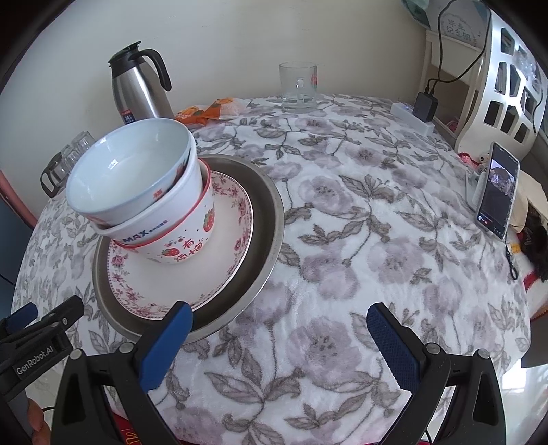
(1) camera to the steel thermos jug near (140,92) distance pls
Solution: The steel thermos jug near (140,92) sits about 0.308 meters away.
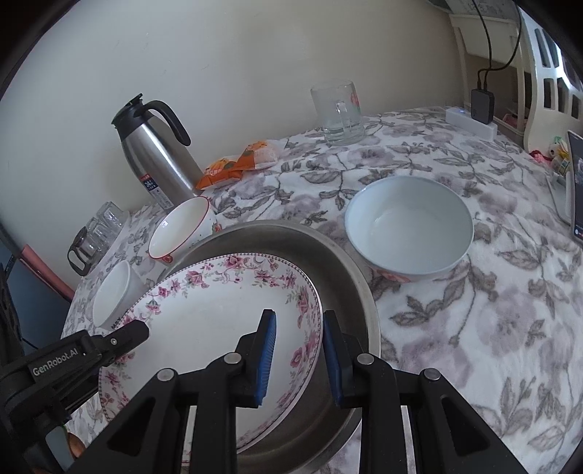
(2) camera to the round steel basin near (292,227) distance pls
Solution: The round steel basin near (292,227) sits about 0.195 meters away.
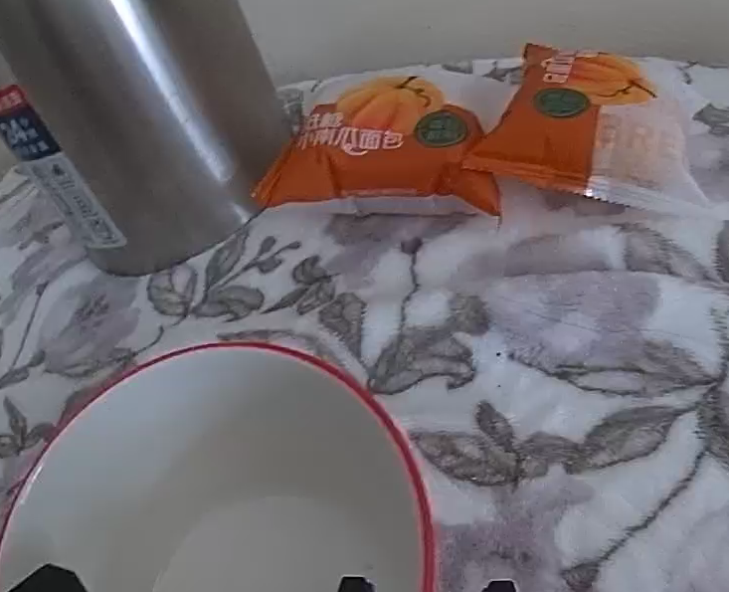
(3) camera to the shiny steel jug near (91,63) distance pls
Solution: The shiny steel jug near (91,63) sits about 0.213 meters away.
